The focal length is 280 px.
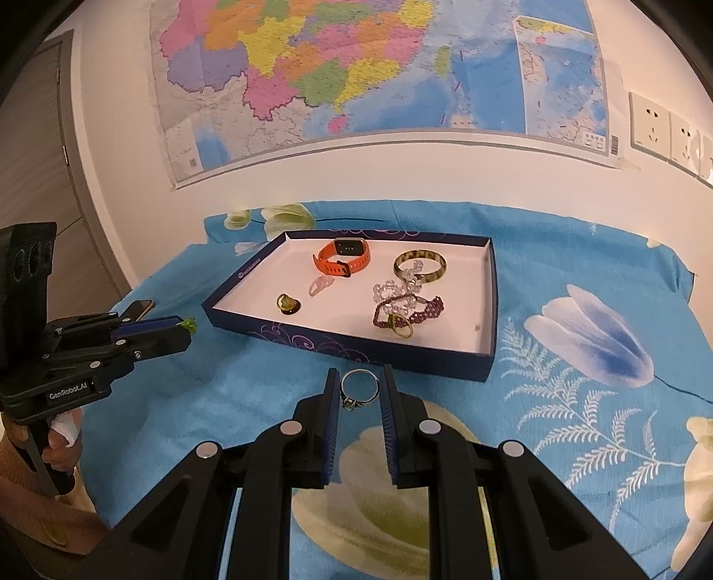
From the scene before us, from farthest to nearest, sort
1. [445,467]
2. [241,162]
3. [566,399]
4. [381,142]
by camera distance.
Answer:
[241,162] → [381,142] → [566,399] → [445,467]

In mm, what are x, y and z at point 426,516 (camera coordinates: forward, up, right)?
(113, -128, 40)

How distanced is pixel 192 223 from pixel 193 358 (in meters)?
0.55

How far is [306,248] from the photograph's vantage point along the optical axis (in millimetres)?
405

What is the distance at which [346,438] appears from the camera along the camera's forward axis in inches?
6.57

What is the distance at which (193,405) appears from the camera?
20.2cm

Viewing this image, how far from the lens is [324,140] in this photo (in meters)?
0.40

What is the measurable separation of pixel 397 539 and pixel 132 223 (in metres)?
1.24

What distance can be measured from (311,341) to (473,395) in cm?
13.8

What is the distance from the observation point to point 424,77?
0.940 ft

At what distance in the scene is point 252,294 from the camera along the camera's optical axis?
333 millimetres

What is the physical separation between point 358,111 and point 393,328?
325 millimetres

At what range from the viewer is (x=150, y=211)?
0.71 meters

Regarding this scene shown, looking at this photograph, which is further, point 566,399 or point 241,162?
point 241,162

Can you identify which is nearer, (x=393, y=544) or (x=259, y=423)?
(x=393, y=544)

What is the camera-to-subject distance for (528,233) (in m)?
0.33

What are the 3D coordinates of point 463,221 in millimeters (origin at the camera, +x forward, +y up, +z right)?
(369, 100, 155)

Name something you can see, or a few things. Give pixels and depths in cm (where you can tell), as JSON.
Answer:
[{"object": "silver ring", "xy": [359, 388]}, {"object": "wall map", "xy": [356, 66]}, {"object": "blue-flowered cloth", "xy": [580, 357], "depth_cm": 17.4}]
